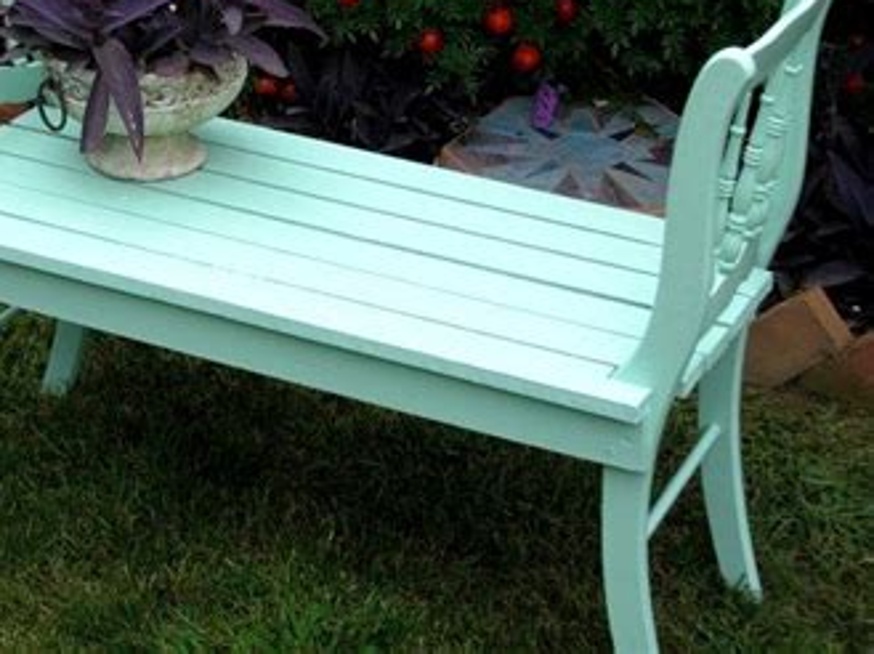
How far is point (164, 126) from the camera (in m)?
2.689
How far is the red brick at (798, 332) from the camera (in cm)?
332.6
